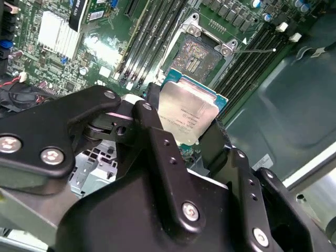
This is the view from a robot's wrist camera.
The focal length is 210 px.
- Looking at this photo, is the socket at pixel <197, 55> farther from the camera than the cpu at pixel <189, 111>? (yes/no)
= yes
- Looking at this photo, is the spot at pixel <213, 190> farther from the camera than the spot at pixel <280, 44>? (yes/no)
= no
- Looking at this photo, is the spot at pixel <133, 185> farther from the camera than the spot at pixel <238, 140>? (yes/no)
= no
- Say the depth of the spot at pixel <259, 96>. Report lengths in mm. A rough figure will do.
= 269
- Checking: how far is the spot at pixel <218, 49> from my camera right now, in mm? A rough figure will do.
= 253
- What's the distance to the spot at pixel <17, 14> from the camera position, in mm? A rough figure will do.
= 245
